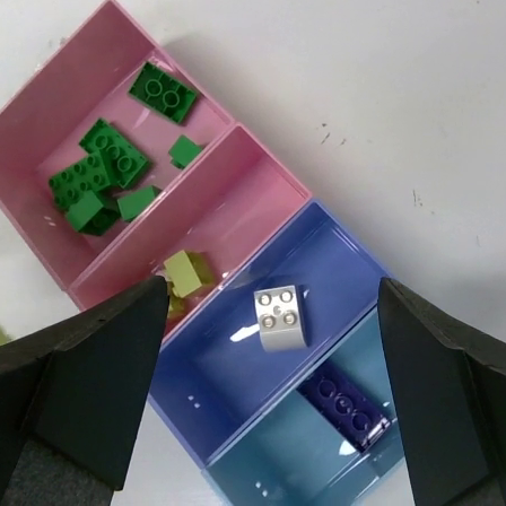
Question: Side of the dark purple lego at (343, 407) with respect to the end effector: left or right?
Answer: Right.

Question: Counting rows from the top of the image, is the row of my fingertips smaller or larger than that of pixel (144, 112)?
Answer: Larger.

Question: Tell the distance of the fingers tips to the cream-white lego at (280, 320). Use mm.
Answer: Approximately 178 mm.

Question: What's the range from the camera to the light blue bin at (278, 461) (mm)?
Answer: Approximately 324 mm.

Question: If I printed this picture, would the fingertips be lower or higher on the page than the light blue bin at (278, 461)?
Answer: Higher.

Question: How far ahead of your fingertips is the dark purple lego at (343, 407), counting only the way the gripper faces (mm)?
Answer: Approximately 26 mm.

